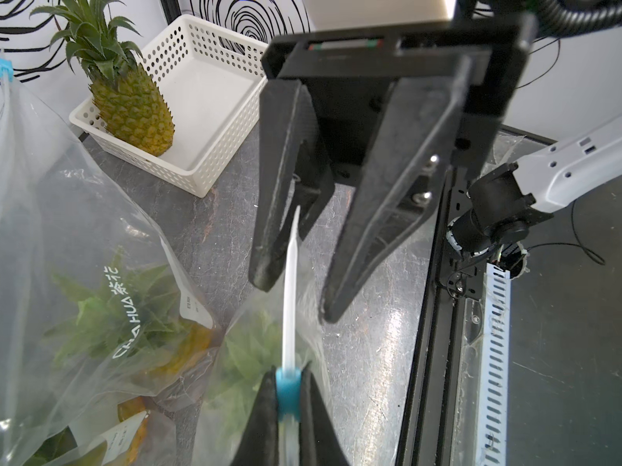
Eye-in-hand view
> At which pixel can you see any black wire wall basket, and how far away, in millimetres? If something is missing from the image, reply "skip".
skip
> Which sits further from the lens, the blue slider at pixel x=285, y=386 or the point at x=201, y=221? Reply in plain English. If something is missing from the image, reply "skip".
Between the blue slider at pixel x=285, y=386 and the point at x=201, y=221, the one that lies farther from the camera is the point at x=201, y=221.
> Tell me the distance from the camera to the point at x=29, y=86. Reply in plain English.
The distance from the camera to the point at x=29, y=86 is 408 mm.
> From the camera, how far is the point at x=580, y=187? Reply in plain English.
From where the picture was taken, the point at x=580, y=187 is about 320 mm away.
